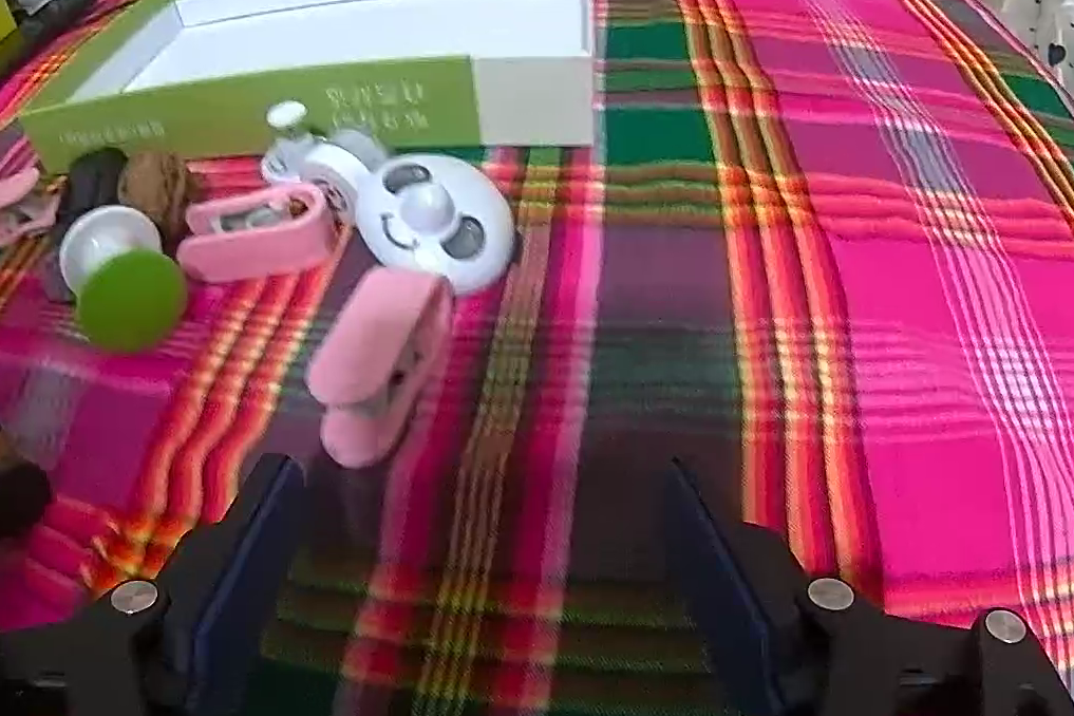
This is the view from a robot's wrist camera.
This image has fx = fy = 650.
**Which way does the green-and-white cardboard box at pixel x=424, y=41 need to move relative to the camera to reach the pink clip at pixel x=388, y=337, farther or closer?
(A) closer
(B) farther**
(A) closer

**Horizontal direction for moving the pink clip to the plaid cloth at pixel x=840, y=261? (left/right)
(A) left
(B) right**
(B) right

**The plaid cloth at pixel x=840, y=261 is where the green-and-white cardboard box at pixel x=424, y=41 has to end up. Which way does it move, left or right?
(A) left
(B) right**
(B) right

**Does the green-and-white cardboard box at pixel x=424, y=41 need to move down or up in the image so that it reaches the pink clip?
(A) down
(B) up**
(A) down

